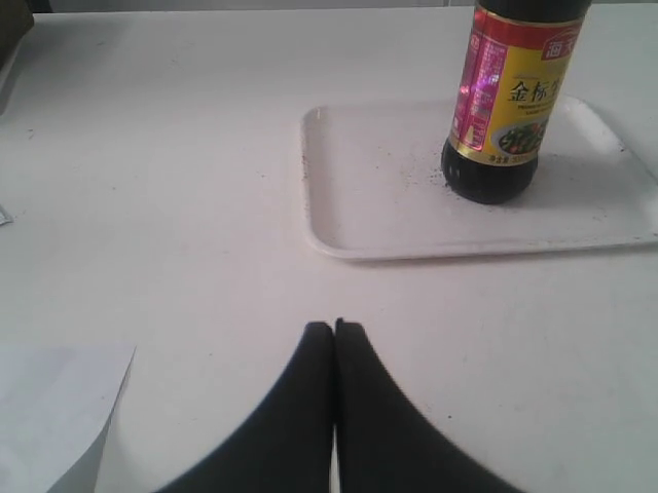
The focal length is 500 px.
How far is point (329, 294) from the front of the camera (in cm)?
30.7

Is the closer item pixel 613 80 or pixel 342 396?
pixel 342 396

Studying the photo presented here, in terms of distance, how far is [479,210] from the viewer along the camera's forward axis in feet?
1.193

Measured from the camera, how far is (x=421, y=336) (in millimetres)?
284

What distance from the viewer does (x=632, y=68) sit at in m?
0.538

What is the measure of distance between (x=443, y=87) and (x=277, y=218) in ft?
0.817

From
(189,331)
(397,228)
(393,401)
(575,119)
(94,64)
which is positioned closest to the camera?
(393,401)

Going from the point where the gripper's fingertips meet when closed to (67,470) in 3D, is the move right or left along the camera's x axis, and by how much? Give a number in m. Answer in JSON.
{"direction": "left", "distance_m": 0.120}

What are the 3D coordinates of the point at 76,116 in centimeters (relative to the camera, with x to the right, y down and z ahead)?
(-22.9, -9.8, 46.7)

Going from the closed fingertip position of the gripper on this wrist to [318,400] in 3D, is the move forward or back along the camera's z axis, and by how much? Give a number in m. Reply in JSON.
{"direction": "back", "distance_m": 0.037}

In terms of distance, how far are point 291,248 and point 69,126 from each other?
257 mm

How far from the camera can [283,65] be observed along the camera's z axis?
544 millimetres

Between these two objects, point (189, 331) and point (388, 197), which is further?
point (388, 197)

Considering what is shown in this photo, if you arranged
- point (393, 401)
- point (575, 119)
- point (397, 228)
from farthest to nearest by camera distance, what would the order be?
point (575, 119) > point (397, 228) > point (393, 401)

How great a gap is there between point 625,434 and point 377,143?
27.0cm

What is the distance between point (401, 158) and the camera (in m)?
0.411

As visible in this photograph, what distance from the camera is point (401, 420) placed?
0.077 metres

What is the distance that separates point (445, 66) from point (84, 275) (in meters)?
0.408

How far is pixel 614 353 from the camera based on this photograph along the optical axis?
0.905 ft

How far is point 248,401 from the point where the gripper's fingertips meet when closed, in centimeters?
15.4

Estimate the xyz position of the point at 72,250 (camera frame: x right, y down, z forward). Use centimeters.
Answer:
(-16.8, 1.7, 33.7)

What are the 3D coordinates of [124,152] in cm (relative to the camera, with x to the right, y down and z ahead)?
(-16.8, -5.9, 42.2)

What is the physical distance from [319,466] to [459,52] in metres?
0.566

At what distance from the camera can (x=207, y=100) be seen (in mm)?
488

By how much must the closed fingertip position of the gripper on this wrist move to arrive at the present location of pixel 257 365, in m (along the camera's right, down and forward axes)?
(-0.039, 0.044, 0.152)

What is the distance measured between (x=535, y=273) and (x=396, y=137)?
0.172 meters
